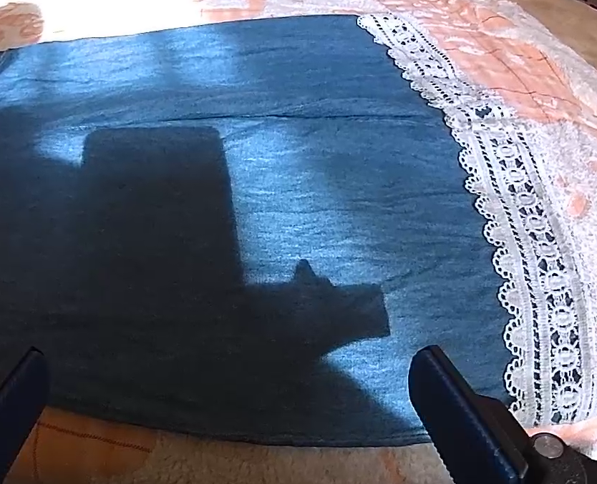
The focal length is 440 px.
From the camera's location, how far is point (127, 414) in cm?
16.0

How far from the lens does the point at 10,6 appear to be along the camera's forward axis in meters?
0.492

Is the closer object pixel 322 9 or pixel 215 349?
pixel 215 349

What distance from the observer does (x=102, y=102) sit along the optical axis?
0.934 feet

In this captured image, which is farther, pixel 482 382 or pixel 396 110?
pixel 396 110

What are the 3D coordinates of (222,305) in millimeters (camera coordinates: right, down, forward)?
(-33, 28, 190)

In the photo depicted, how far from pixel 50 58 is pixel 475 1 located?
0.549 m

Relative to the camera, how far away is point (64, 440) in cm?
15.6

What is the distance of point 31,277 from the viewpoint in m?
0.189

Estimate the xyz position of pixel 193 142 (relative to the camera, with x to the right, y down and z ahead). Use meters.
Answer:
(-0.063, -0.061, 0.260)

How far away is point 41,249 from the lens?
200 mm

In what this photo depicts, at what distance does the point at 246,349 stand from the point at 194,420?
37 millimetres

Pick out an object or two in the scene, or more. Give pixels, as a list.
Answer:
- lace hem (519, 219)

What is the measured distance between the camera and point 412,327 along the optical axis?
18.8cm

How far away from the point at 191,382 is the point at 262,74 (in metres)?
0.241

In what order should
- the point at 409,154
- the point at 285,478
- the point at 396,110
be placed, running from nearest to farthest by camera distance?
the point at 285,478 → the point at 409,154 → the point at 396,110

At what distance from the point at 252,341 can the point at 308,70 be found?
234 millimetres

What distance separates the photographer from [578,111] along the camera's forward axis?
1.110ft
